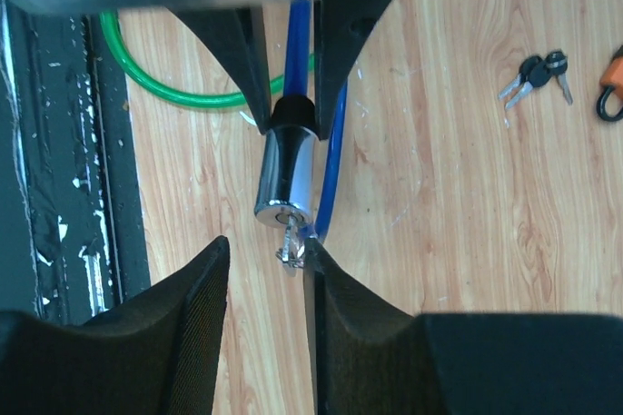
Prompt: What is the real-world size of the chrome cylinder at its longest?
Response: About 4.4 cm.

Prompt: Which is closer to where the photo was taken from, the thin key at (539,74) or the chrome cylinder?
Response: The chrome cylinder.

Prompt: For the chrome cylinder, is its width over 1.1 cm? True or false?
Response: True.

